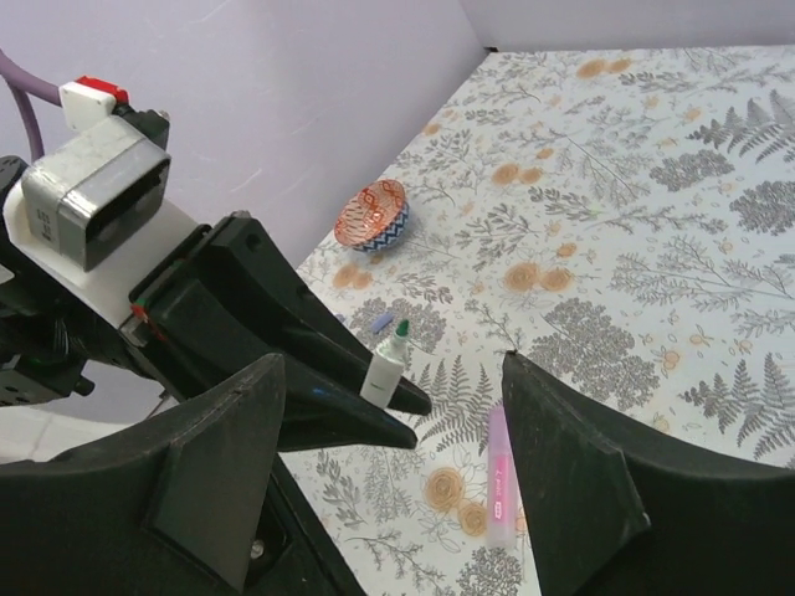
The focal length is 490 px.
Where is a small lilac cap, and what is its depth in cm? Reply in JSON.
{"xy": [495, 428], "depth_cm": 43.6}
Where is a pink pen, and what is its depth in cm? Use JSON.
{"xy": [501, 528], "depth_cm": 38.7}
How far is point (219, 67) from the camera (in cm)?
67.1
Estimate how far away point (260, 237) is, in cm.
21.5
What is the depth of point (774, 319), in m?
0.375
